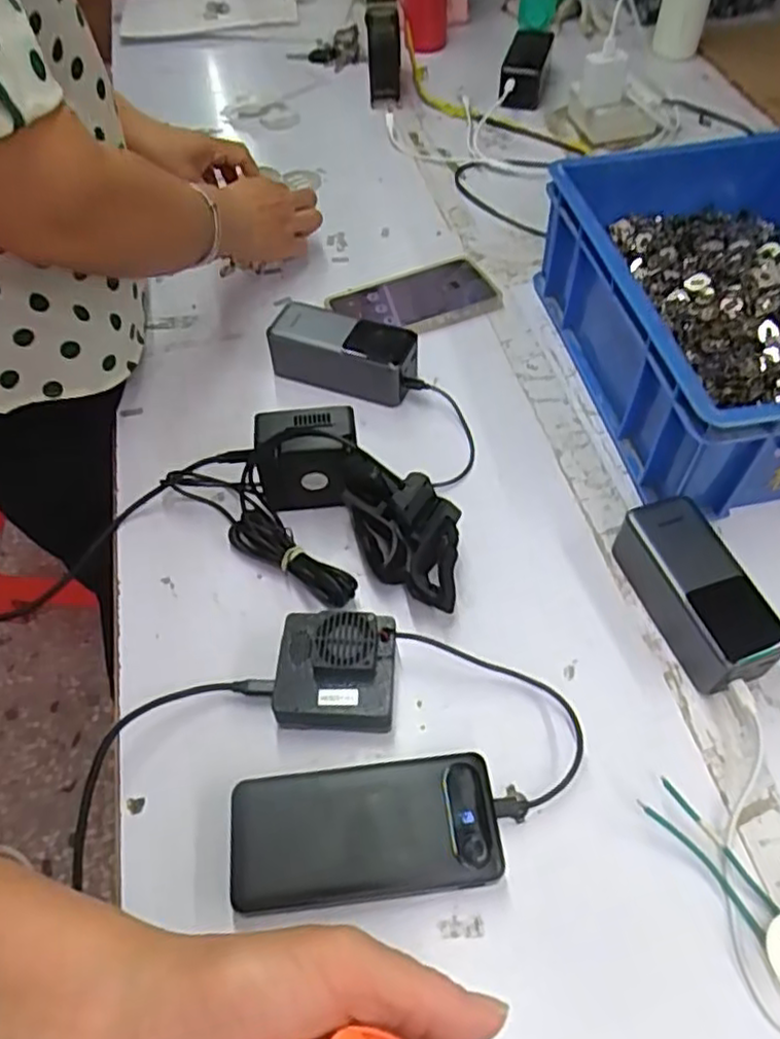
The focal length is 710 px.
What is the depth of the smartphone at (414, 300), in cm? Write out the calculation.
Edge pixels: (337, 313), (480, 269)
Actual span across the line of sight ≈ 15.5 cm
Span in pixels = sqrt((480 - 337)^2 + (313 - 269)^2) = 150 px
Depth = focal length * actual span / span in pixels = 710 * 15.5 / 150 = 73.4 cm
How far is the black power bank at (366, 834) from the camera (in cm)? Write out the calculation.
Edge pixels: (230, 853), (498, 819)
Actual span across the line of sight ≈ 16.3 cm
Span in pixels = sqrt((498 - 230)^2 + (853 - 819)^2) = 270 px
Depth = focal length * actual span / span in pixels = 710 * 16.3 / 270 = 42.9 cm
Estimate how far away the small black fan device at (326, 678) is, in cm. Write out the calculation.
Edge pixels: (276, 670), (395, 670)
Actual span across the line of sight ≈ 8.1 cm
Span in pixels = 395 - 276 = 119 px
Depth = focal length * actual span / span in pixels = 710 * 8.1 / 119 = 48.3 cm
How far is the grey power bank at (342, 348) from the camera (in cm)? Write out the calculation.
Edge pixels: (266, 334), (417, 373)
Actual span across the line of sight ≈ 14.3 cm
Span in pixels = sqrt((417 - 266)^2 + (373 - 334)^2) = 156 px
Depth = focal length * actual span / span in pixels = 710 * 14.3 / 156 = 65.1 cm
